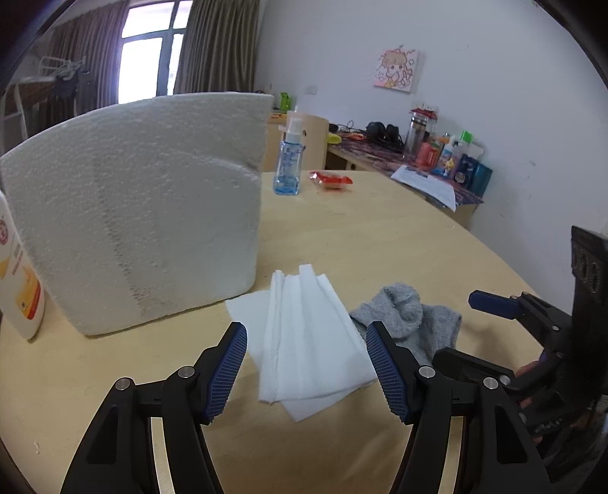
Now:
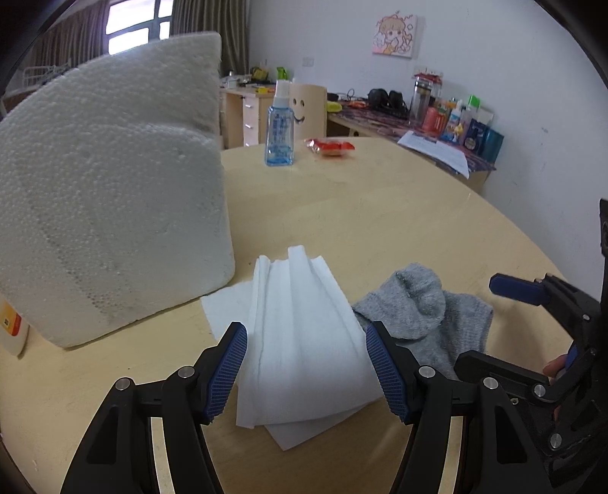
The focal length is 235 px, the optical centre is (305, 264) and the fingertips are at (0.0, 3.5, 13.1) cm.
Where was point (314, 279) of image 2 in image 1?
[320, 291]
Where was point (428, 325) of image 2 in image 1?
[409, 327]
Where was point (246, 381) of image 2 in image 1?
[266, 366]
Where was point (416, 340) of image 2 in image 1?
[400, 339]
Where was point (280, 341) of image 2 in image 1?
[293, 337]
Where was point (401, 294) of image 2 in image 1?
[388, 303]
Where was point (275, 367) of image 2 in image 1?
[289, 357]
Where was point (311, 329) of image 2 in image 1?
[318, 329]
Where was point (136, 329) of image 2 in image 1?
[164, 323]
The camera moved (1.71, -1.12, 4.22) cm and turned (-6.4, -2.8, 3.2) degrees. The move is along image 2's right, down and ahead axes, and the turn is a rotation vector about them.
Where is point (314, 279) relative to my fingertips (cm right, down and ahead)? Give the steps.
In image 1: (320, 291)
Lens distortion: small
Without the rotation = (320, 291) rotated by (6.4, 2.8, -3.2) degrees = (332, 264)
Disparity in x = 332 − 314 = 18 px
Pixels from centre = 332 − 305 = 27 px
Depth = (focal length × move right − pixels from centre × move ahead) ÷ disparity = (235 × 1.71 − 27 × 4.22) ÷ 18 = (401.85 − 113.94) ÷ 18 = 287.91 ÷ 18 = 16.0 cm
Right of the camera = (x − centre x) × depth ÷ focal length = (314 − 305) × 16.0 ÷ 235 = 0.6 cm
Down from the camera = (y − centre y) × depth ÷ focal length = (279 − 264) × 16.0 ÷ 235 = 1.0 cm
From the fingertips = (right, down, depth) − fingertips = (0.6, 1.0, 16.0) − (0.0, 3.5, 13.1) = (0.6, -2.5, 2.9) cm
Would closing now pinch that exact spot? no
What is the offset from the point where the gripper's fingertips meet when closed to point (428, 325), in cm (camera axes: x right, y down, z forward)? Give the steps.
In image 1: (409, 327)
Lens distortion: noticeable, but triangulation still works here
Without the rotation = (409, 327) rotated by (6.4, 2.8, -3.2) degrees = (423, 295)
Disparity in y = 295 − 325 = -30 px
Pixels from centre = 295 − 264 = 31 px
Depth = (focal length × move down − pixels from centre × move ahead) ÷ disparity = (235 × (-1.12) − 31 × 4.22) ÷ (-30) = (-263.2 − 130.82) ÷ (-30) = -394.02 ÷ (-30) = 13.1 cm
Right of the camera ≈ 7.8 cm
Down from the camera ≈ 3.8 cm
From the fingertips = (right, down, depth) − fingertips = (7.8, 3.8, 13.1) − (0.0, 3.5, 13.1) = (7.8, 0.3, 0.0) cm
Would closing now pinch that exact spot? no
